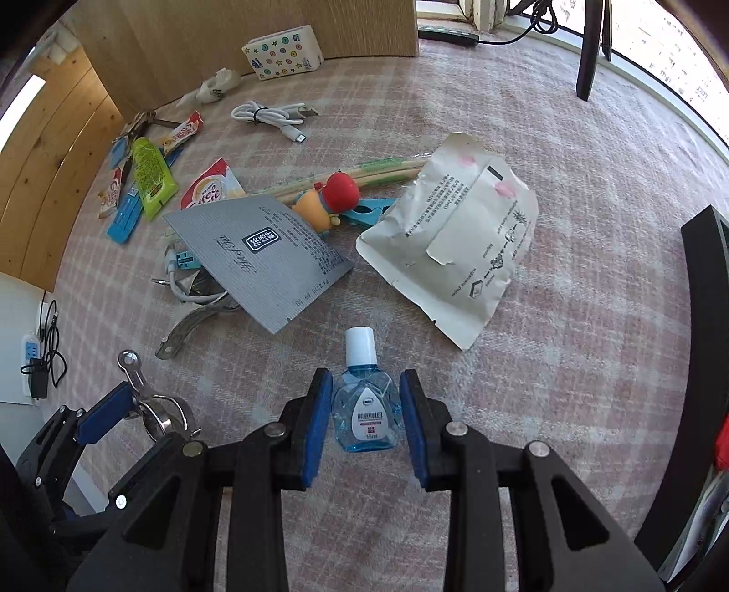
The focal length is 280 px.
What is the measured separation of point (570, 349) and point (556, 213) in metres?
0.08

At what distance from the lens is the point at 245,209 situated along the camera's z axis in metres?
0.12

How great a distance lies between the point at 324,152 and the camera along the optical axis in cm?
17.6

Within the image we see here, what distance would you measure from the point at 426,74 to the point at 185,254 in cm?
24.4

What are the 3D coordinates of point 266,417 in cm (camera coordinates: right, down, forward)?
(-5.7, 6.5, 14.4)

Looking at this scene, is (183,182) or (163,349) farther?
(183,182)

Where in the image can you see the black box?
(704, 255)

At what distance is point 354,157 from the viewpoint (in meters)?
0.17

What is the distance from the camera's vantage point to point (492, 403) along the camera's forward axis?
124 mm

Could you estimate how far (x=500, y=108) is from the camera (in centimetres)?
16.1

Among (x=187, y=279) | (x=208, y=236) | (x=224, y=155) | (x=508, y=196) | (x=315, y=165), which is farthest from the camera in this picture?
(x=224, y=155)

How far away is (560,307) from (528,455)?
0.322 feet

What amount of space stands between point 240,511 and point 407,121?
0.738 ft

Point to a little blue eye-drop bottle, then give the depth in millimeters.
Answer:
[367,409], 103 millimeters

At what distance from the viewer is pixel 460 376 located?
130 millimetres

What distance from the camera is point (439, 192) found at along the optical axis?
0.12 m

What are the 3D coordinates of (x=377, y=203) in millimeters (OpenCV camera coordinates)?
(7, -54, 146)

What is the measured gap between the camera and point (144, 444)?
15.6 cm

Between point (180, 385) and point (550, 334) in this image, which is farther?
point (180, 385)
